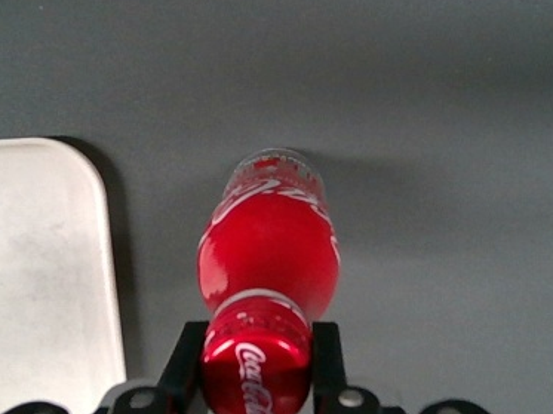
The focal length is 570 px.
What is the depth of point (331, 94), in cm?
29.8
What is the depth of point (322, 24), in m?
0.292
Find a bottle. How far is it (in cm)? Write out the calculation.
Location: (267, 258)
Endpoints: (200, 289), (334, 289)
Apparent size = 334 − 200 = 134 px
Real size ≈ 4.3 cm
Distance = focal length × real size / apparent size = 570 × 4.3 / 134 = 18.3 cm
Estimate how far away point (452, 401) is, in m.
0.106
